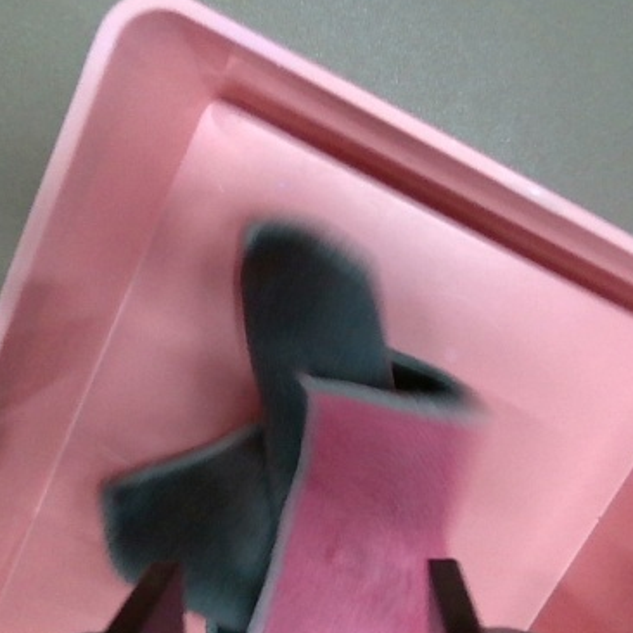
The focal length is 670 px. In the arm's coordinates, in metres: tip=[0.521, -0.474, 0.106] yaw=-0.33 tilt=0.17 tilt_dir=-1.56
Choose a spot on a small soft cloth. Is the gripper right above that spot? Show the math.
Small soft cloth: at (301, 523)
Where the gripper would land: (304, 469)
Error right in the image: about -0.002 m
Error up in the image: about -0.019 m
Image right, in the arm's axes = (cos(yaw), sin(yaw)) = (cos(-0.33), sin(-0.33)) = (0.946, -0.324)
Image up, in the arm's axes = (-sin(yaw), cos(yaw)) = (0.324, 0.946)
Move = error right * image right + error up * image up = -0.002 * (0.946, -0.324) + (-0.019) * (0.324, 0.946) = (-0.008, -0.017) m
Target = tip + move = (0.521, -0.474) + (-0.008, -0.017) = (0.513, -0.491) m
Length of the move = sqrt((-0.008)^2 + (-0.017)^2) = 0.019 m
Lined up (within 0.02 m)? 0.019 < 0.02, so yes
